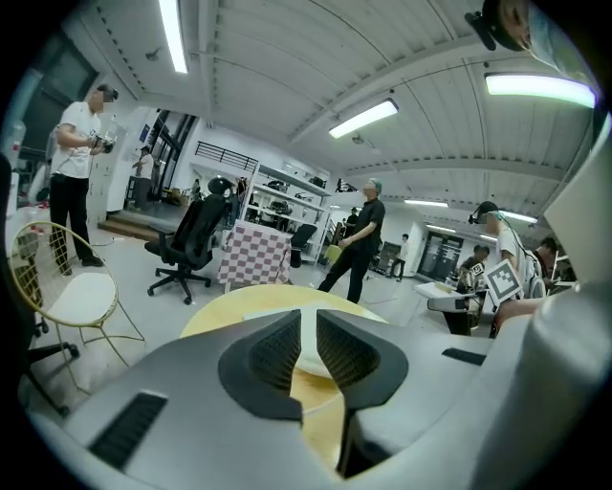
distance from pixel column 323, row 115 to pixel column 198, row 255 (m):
2.57
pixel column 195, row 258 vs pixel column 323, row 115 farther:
pixel column 323, row 115
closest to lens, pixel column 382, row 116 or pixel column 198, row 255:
pixel column 198, row 255
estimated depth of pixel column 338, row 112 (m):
1.71
